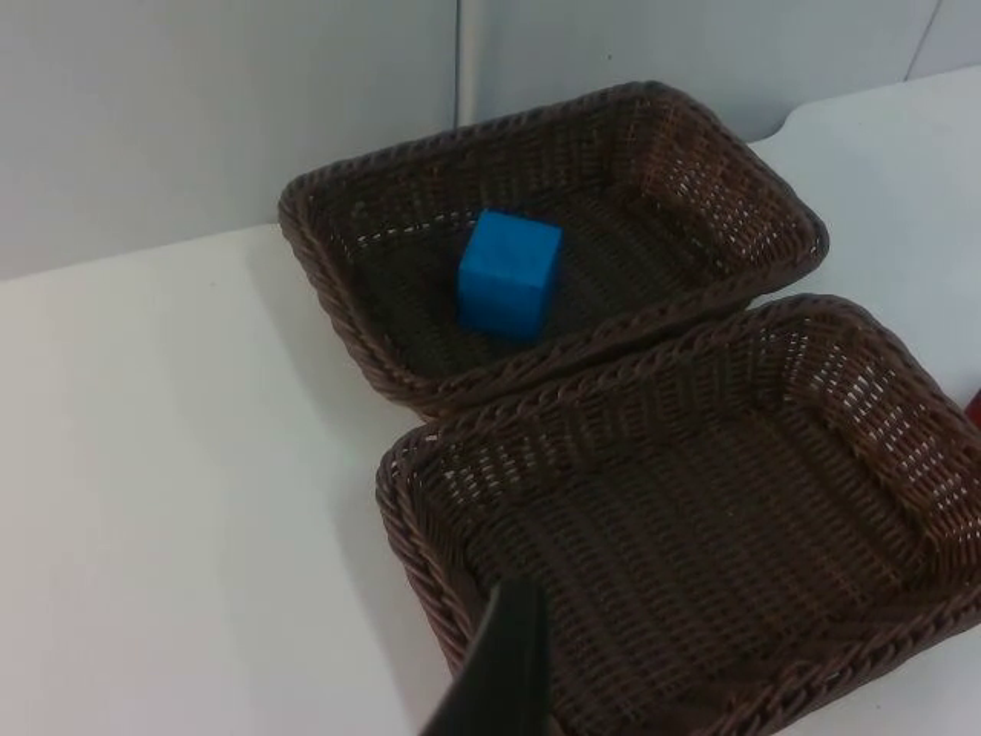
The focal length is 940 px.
the blue cube seen at (508, 272) - width - 2.1 inches
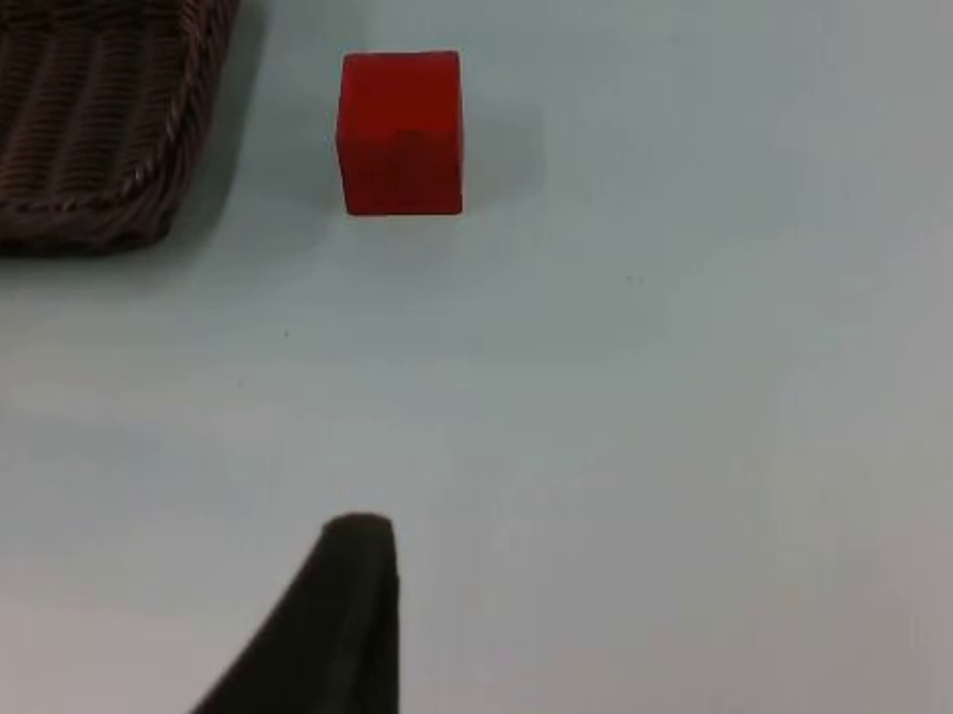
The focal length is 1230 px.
the red cube seen at (398, 134) - width - 2.0 inches
